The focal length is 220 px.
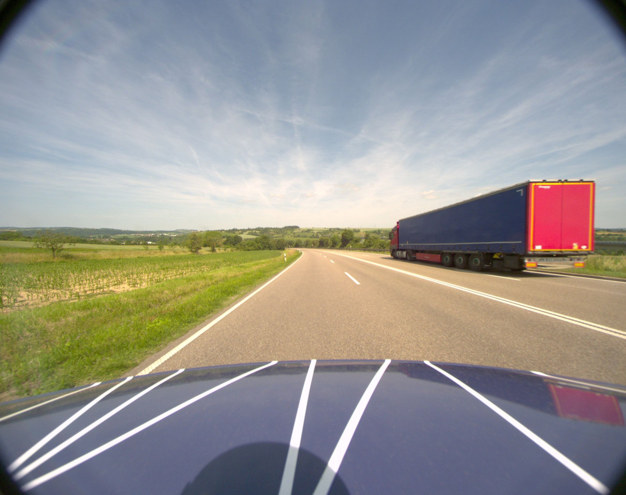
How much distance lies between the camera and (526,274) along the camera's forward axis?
29.9 ft

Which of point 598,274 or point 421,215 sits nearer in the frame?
point 598,274

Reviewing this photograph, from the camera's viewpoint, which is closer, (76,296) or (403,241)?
(76,296)

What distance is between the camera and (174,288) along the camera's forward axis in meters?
9.06

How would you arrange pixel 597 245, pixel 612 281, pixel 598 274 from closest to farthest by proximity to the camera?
pixel 612 281 < pixel 598 274 < pixel 597 245

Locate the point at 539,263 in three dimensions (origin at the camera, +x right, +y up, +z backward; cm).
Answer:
(900, -55, -877)

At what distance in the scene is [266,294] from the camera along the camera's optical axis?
314 inches

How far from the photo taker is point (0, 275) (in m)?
14.3

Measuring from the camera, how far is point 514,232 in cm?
944

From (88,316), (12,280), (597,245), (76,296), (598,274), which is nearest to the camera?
(598,274)

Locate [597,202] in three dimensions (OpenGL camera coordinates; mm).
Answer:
(8767, 1469, -6801)

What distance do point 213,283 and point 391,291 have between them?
7.81 m

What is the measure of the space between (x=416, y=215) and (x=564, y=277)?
11465 mm

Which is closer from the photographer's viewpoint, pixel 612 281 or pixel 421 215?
pixel 612 281

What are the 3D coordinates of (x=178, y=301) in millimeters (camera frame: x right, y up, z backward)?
(-4697, -1789, -7607)

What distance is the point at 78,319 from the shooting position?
5375 millimetres

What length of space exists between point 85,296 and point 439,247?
1962 cm

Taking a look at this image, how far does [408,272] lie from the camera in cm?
1261

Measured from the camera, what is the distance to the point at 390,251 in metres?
39.8

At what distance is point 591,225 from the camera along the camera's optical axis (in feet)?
22.4

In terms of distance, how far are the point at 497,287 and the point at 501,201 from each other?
4.60 m

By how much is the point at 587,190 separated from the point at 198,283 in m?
15.0

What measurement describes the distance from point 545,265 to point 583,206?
243 cm
